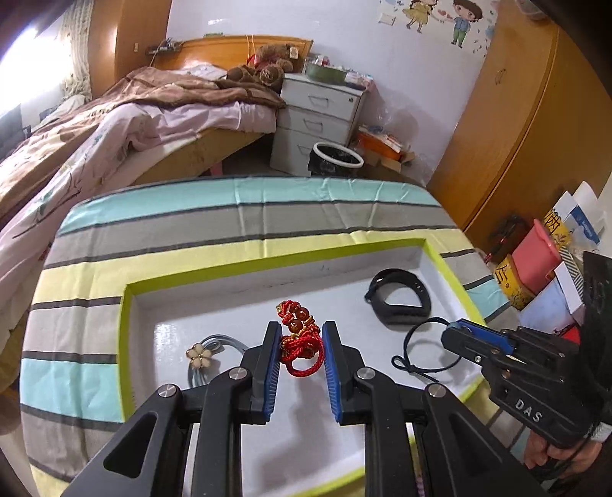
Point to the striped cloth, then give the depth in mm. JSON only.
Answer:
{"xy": [237, 229], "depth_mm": 225}

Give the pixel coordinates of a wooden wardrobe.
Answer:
(528, 126)

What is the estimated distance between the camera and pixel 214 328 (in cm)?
15.7

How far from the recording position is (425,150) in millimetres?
1300

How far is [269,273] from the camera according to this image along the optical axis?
178 mm

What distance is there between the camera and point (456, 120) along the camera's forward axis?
3.493ft

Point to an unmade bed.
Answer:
(115, 115)

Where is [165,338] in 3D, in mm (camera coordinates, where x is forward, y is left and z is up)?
(143, 100, -51)

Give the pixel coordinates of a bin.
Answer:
(337, 159)

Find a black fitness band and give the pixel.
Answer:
(400, 302)

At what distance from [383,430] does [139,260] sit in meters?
0.223

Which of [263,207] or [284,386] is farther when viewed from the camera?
[263,207]

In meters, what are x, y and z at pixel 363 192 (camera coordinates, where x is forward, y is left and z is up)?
(0.316, -0.085, 0.107)

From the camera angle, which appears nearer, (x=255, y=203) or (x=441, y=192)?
(x=255, y=203)

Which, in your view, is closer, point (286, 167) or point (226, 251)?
point (226, 251)

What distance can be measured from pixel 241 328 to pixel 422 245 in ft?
0.648

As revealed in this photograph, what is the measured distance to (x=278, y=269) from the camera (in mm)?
179

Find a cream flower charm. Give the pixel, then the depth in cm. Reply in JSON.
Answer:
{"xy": [199, 356], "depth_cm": 13.0}

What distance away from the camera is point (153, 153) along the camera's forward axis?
1.741 feet

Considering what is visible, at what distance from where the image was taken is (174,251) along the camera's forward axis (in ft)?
0.635

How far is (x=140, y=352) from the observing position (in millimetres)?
126

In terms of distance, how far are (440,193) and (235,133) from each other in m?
1.147
